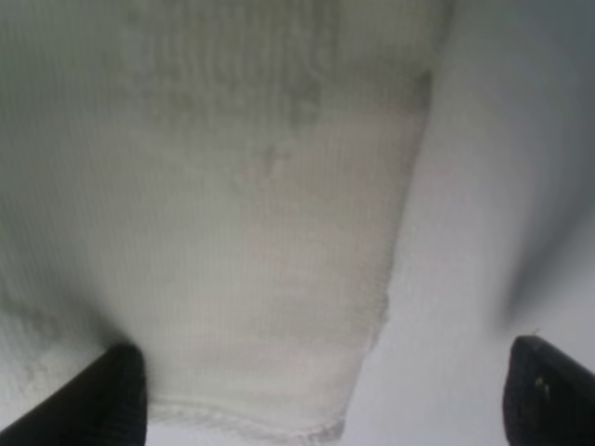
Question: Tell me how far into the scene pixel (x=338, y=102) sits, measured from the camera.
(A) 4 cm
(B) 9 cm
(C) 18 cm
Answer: (B)

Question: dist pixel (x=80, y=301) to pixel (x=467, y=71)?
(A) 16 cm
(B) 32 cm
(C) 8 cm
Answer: (C)

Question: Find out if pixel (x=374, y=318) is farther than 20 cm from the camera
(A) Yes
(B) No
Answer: (B)

